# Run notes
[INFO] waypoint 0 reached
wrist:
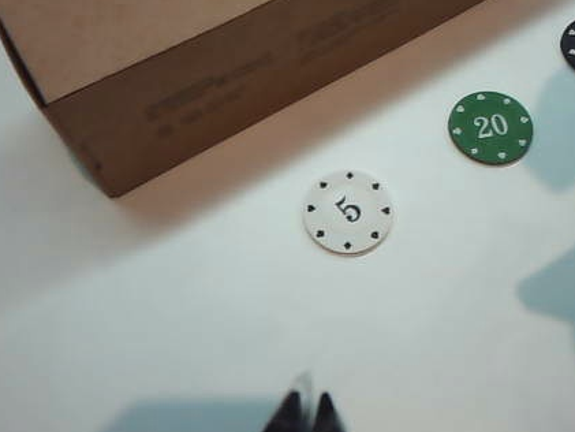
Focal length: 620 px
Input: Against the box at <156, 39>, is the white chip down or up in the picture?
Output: down
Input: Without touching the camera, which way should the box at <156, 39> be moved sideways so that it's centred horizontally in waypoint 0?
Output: right
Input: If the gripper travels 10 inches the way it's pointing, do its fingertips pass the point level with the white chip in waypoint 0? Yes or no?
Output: yes
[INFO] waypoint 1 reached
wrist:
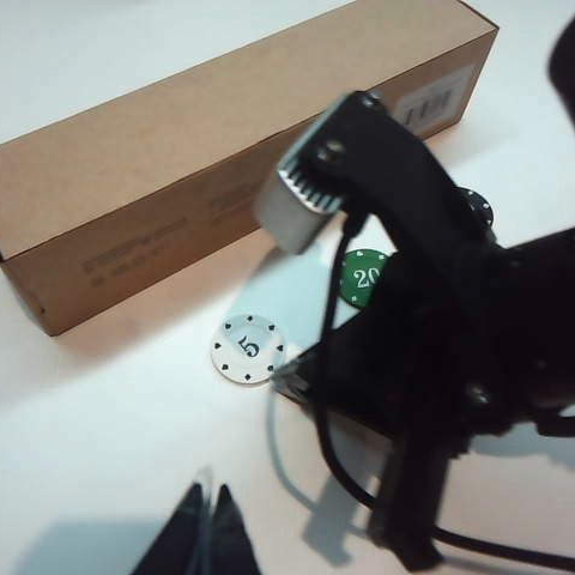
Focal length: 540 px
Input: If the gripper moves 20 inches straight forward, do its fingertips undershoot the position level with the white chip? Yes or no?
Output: no
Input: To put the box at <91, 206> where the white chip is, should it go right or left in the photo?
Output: right
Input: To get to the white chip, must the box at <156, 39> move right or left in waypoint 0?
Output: right
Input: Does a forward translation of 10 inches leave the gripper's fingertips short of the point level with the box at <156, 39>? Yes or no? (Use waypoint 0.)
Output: no
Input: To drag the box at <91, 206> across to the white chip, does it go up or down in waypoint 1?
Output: down
